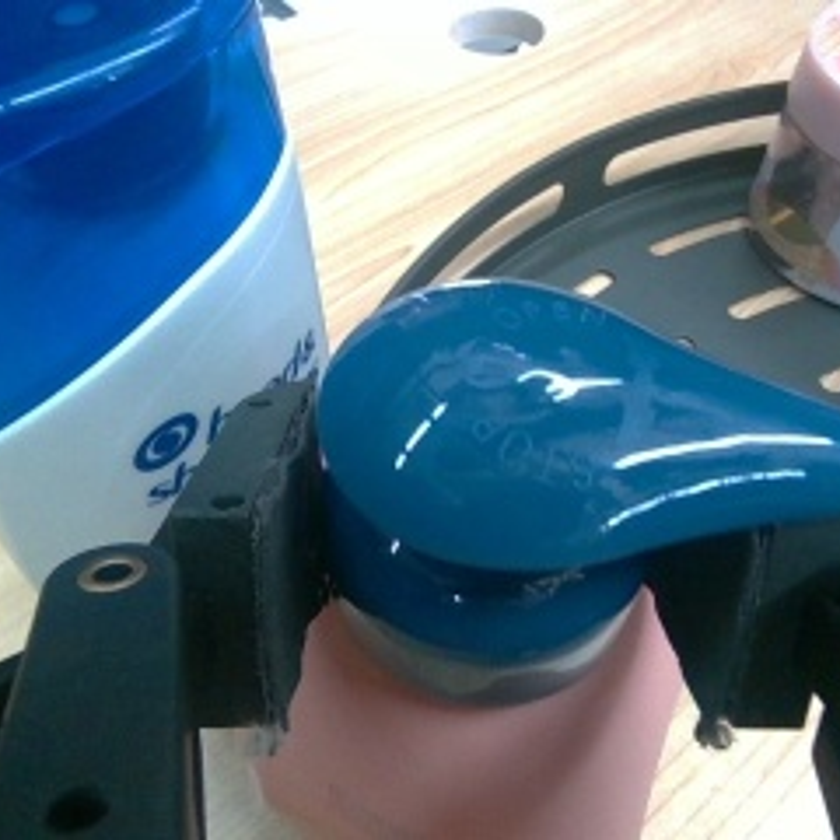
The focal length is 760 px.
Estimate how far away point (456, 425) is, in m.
0.08
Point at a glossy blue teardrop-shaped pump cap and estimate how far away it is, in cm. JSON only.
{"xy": [547, 446], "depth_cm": 7.6}
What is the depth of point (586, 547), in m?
0.07
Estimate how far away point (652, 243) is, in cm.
29.1
